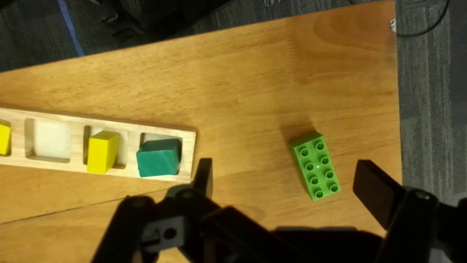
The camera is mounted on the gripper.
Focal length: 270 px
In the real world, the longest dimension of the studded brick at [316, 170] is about 66 mm.
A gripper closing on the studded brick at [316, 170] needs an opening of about 31 mm.
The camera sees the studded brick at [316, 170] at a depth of 265 mm.
